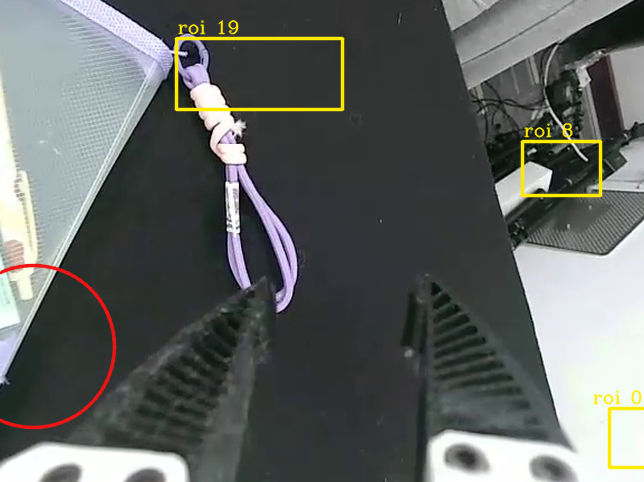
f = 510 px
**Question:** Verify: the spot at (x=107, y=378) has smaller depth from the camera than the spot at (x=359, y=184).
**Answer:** Yes

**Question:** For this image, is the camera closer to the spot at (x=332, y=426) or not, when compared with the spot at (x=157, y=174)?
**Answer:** No

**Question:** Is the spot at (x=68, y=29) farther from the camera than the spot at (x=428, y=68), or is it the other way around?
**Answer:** The spot at (x=428, y=68)

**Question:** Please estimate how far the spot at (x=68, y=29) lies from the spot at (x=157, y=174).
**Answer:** 80 mm

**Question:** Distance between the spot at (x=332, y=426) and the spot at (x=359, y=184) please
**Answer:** 165 mm

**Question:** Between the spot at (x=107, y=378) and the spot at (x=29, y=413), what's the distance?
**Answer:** 38 mm

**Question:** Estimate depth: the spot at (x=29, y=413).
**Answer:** 250 mm

